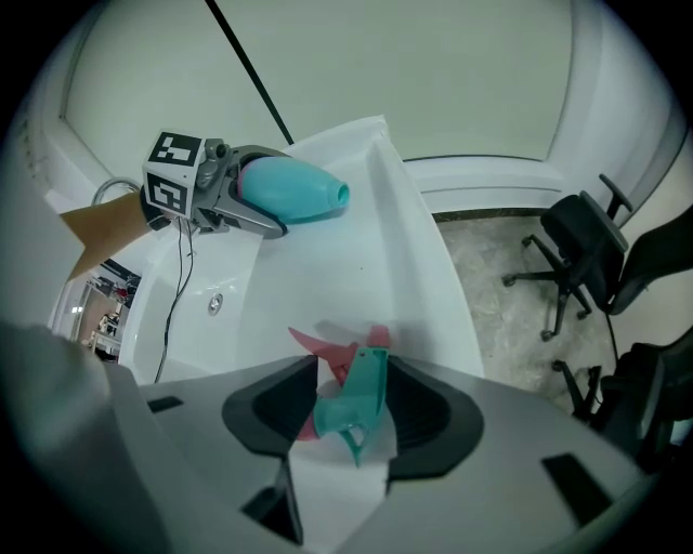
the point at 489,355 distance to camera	21.6 in.
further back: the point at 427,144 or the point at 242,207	The point at 427,144.
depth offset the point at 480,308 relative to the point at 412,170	-6.2 in.
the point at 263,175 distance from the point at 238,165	2.5 in.
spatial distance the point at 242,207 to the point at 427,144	43.0 in.
